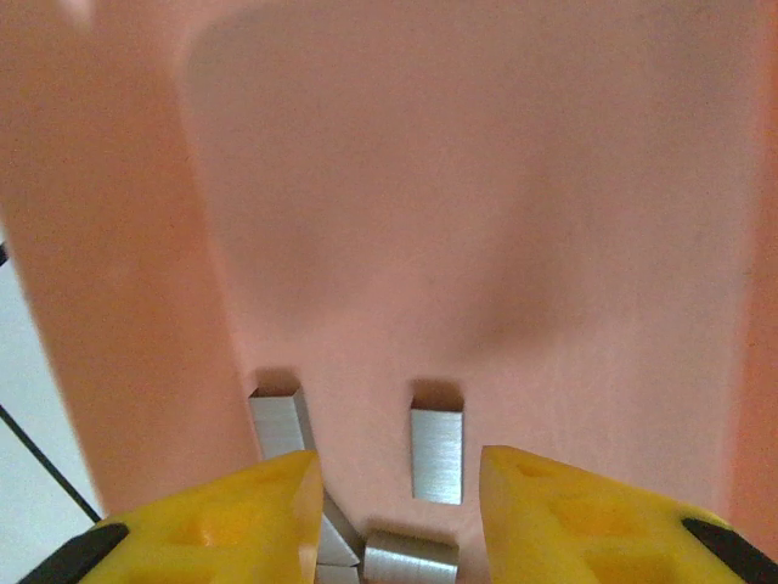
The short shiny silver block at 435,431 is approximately 1.2 centimetres in width.
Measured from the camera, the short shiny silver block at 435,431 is 11.4 centimetres away.
